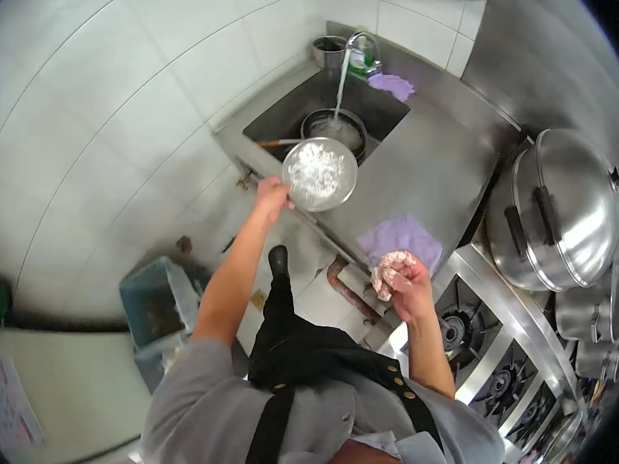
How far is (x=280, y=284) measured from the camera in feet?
3.948

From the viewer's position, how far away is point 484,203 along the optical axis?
0.615m

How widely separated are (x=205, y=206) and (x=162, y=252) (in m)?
0.324

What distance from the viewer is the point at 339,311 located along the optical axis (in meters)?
1.400

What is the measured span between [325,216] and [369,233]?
0.435 ft

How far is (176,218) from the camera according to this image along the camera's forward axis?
1033 mm

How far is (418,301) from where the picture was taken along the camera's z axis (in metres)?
0.327

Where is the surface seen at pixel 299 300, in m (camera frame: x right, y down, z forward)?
(-0.062, 0.433, 1.466)

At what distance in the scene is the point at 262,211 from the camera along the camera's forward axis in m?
0.461

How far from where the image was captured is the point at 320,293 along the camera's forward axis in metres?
1.455

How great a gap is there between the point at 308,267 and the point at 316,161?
3.177ft

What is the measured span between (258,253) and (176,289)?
2.128 ft

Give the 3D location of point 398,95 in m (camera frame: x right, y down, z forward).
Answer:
(0.349, -0.512, 0.755)

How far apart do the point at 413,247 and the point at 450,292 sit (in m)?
0.228

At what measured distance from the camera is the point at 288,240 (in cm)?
150.1

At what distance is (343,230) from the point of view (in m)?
0.653

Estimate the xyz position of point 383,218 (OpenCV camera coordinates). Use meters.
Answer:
(0.206, -0.037, 0.646)
